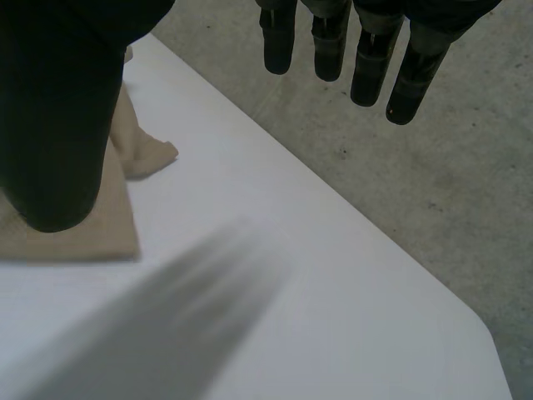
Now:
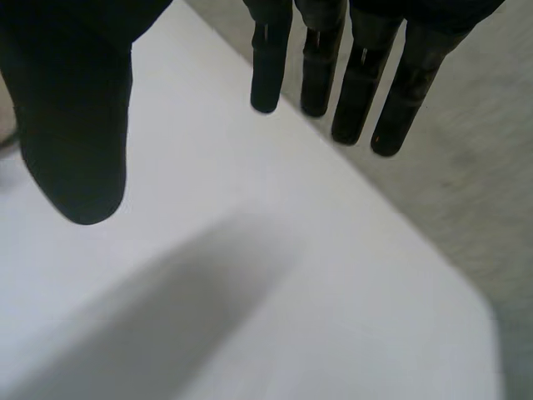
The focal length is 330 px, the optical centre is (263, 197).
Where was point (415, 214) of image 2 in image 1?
[404, 236]
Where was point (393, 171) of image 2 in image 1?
[379, 195]
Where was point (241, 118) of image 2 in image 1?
[233, 150]
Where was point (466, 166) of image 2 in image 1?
[449, 186]
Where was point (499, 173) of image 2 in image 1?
[480, 192]
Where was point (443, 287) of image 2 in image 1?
[442, 307]
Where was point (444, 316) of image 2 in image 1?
[448, 336]
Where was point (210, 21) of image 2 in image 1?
[189, 58]
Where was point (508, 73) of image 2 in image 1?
[478, 99]
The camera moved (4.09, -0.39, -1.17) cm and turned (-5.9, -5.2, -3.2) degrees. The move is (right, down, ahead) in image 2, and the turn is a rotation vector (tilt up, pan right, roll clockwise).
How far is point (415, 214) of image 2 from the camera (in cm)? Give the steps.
Same point in image 1: (404, 236)
Lens distortion: small
With the camera's turn undone = (404, 236) rotated by (5.9, 5.2, 3.2) degrees = (438, 212)
Disparity in x = 438 - 415 = 23 px
Pixels from centre = 438 - 263 = 175 px
Depth = (focal length × move right - pixels from centre × move ahead) / disparity = (330 × 4.09 - 175 × (-1.17)) / 23 = (1349.7 - (-204.75)) / 23 = 1554.45 / 23 = 67.6 cm
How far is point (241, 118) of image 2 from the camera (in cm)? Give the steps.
Same point in image 1: (233, 150)
Lens distortion: small
With the camera's turn undone = (233, 150) rotated by (5.9, 5.2, 3.2) degrees = (266, 114)
Disparity in x = 266 - 241 = 25 px
Pixels from centre = 266 - 263 = 3 px
Depth = (focal length × move right - pixels from centre × move ahead) / disparity = (330 × 4.09 - 3 × (-1.17)) / 25 = (1349.7 - (-3.51)) / 25 = 1353.21 / 25 = 54.1 cm
